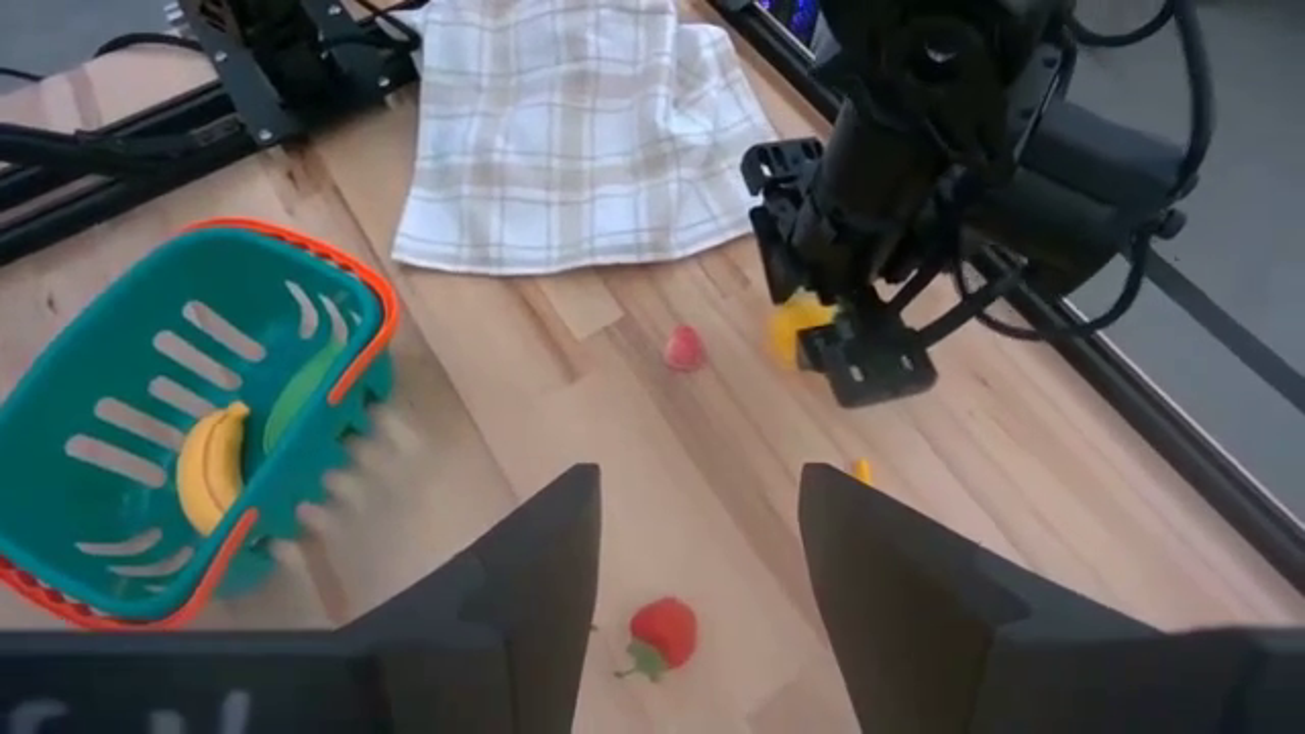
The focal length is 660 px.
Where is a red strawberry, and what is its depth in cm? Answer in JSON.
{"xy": [663, 622], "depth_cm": 38.8}
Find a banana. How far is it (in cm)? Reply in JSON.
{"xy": [211, 480], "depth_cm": 41.3}
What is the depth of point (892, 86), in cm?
26.0
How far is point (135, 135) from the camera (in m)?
0.547
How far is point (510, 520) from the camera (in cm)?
8.2
